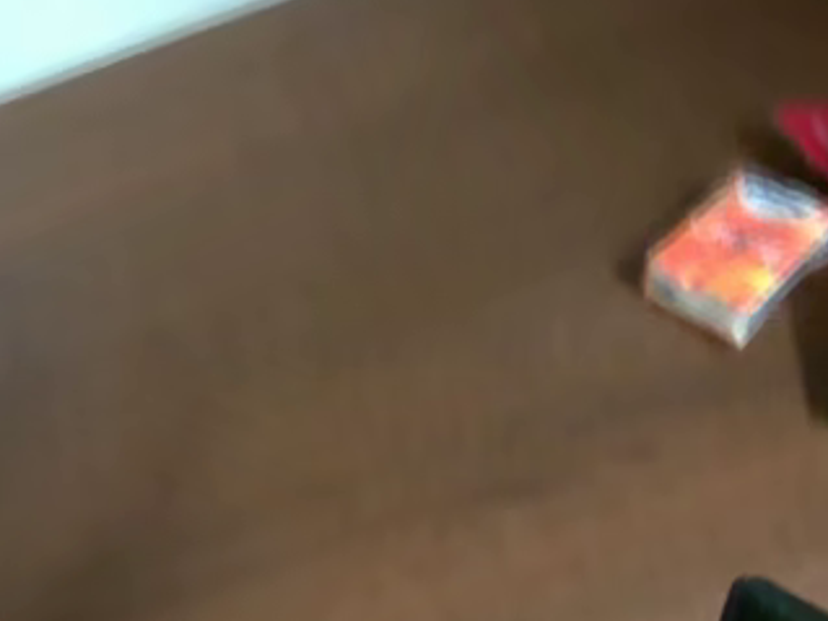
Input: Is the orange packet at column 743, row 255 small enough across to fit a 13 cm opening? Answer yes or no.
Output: Yes
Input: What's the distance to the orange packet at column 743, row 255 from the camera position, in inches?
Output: 15.0 in
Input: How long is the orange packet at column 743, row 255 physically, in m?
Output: 0.086 m
